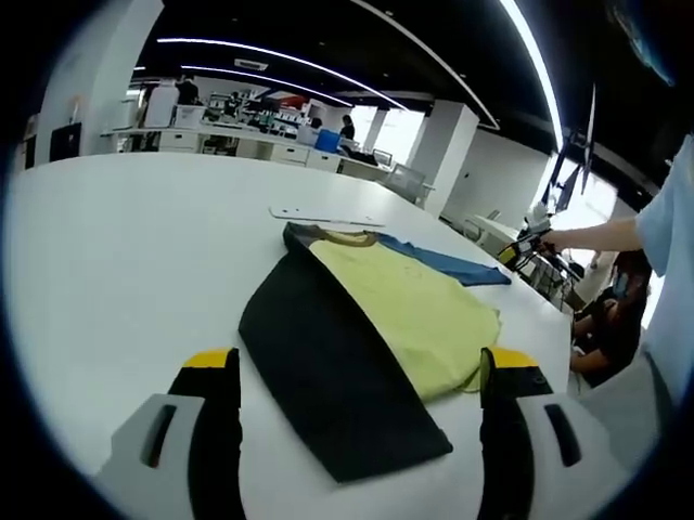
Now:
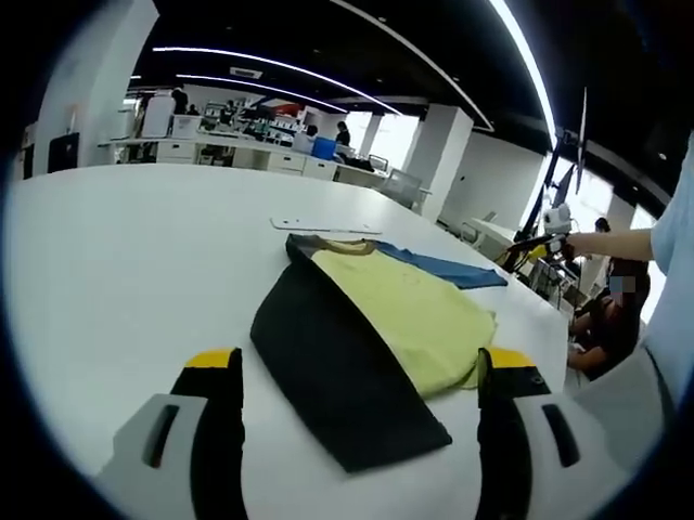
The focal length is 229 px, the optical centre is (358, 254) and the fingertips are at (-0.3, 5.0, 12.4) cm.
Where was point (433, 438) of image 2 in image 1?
[432, 445]
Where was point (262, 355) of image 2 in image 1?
[250, 349]
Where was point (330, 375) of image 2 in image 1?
[323, 373]
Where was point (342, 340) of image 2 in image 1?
[338, 336]
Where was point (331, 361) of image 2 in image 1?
[325, 358]
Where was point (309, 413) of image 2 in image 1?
[299, 416]
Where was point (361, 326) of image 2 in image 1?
[360, 322]
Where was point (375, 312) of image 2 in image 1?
[375, 307]
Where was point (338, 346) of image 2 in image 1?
[334, 342]
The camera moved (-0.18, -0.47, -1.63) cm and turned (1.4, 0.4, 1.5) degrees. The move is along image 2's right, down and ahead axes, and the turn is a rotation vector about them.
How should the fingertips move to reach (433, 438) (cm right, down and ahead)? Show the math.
In image 1: (432, 445)
Lens distortion: too large to triangulate
Depth ≈ 13.5 cm
Right of the camera ≈ 6.1 cm
Down from the camera ≈ 15.1 cm
Offset = (right, down, depth) - fingertips = (6.1, 15.1, 13.5) - (-0.3, 5.0, 12.4) = (6.4, 10.1, 1.1) cm
Between the fingers? no
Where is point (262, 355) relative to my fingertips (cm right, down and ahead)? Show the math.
In image 1: (250, 349)
Lens distortion: too large to triangulate
Depth ≈ 17.0 cm
Right of the camera ≈ -8.1 cm
Down from the camera ≈ 8.6 cm
Offset = (right, down, depth) - fingertips = (-8.1, 8.6, 17.0) - (-0.3, 5.0, 12.4) = (-7.8, 3.6, 4.6) cm
Between the fingers? no
